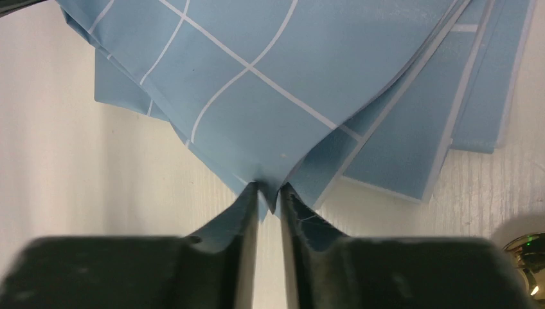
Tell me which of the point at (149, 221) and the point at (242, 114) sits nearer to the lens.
point at (242, 114)

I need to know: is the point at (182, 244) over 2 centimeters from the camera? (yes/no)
yes

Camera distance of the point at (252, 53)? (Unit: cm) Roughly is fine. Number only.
17

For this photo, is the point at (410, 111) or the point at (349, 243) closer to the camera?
point at (349, 243)

